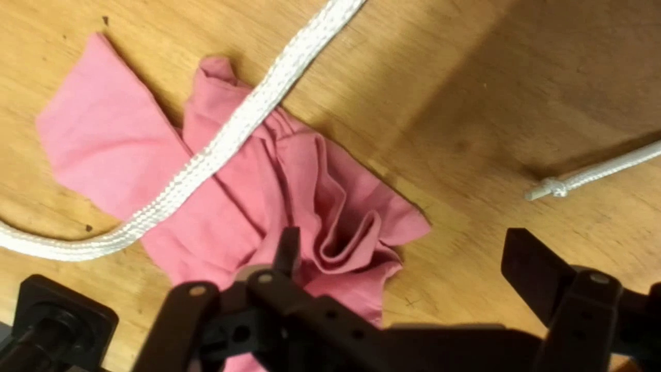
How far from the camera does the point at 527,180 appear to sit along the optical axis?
0.689 feet

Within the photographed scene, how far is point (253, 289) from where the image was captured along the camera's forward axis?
110 mm

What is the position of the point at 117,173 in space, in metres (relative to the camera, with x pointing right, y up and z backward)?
(-0.127, 0.008, -0.224)

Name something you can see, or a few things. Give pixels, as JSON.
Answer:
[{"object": "thick white rope", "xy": [211, 155]}]

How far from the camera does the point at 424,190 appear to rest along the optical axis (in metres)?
0.221

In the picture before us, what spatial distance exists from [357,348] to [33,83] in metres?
0.248

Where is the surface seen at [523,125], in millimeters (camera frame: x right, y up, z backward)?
(99, 32, -197)

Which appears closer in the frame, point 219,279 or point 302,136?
point 302,136

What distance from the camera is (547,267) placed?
5.05 inches

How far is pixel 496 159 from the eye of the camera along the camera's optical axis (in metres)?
0.207

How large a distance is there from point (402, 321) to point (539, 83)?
0.176 m

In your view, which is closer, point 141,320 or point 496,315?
point 496,315

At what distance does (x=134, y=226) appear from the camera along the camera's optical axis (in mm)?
238

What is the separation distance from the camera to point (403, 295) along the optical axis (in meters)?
0.258

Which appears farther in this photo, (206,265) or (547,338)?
(206,265)

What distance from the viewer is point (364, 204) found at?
0.717ft

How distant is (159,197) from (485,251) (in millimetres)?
200

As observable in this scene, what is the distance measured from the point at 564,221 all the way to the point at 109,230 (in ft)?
0.963
